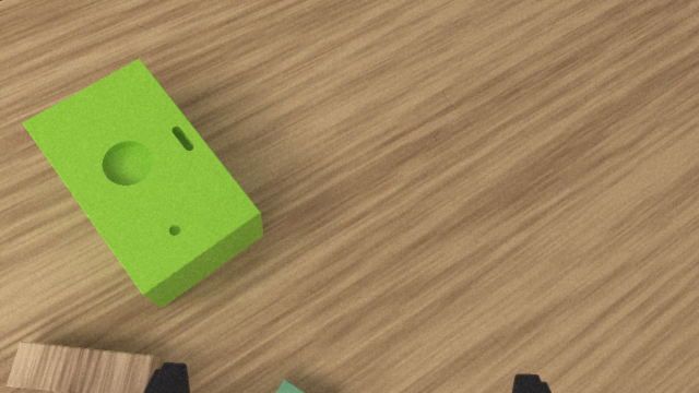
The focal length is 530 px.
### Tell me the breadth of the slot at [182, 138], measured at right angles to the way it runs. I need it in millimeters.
5

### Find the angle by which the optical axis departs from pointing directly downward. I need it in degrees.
21

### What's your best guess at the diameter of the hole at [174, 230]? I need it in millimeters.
6

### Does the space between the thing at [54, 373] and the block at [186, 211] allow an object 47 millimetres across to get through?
no

